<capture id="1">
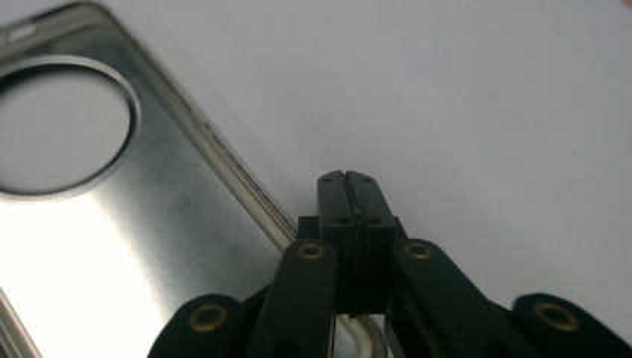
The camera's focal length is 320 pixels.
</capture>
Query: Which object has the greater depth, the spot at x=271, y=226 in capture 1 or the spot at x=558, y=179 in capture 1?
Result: The spot at x=558, y=179 in capture 1
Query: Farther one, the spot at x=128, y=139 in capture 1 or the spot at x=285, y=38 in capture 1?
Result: The spot at x=285, y=38 in capture 1
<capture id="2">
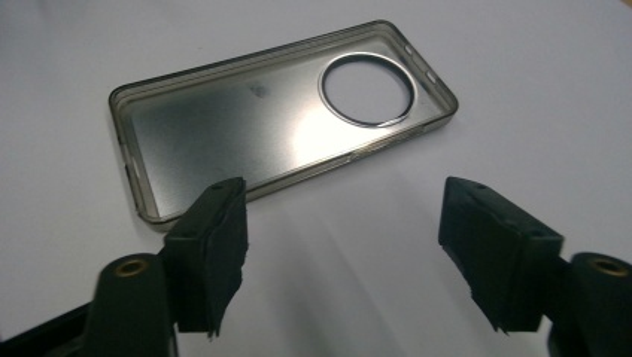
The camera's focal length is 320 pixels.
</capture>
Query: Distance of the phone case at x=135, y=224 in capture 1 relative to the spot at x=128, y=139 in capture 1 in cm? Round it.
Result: ~3 centimetres
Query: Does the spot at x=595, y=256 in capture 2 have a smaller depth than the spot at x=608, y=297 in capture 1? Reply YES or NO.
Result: YES
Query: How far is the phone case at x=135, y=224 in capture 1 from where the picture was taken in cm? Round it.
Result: ~11 centimetres
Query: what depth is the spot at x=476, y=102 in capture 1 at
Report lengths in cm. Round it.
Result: ~15 centimetres
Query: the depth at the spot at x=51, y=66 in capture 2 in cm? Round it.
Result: ~17 centimetres
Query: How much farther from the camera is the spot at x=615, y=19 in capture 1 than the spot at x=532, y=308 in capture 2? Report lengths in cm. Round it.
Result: 11 centimetres
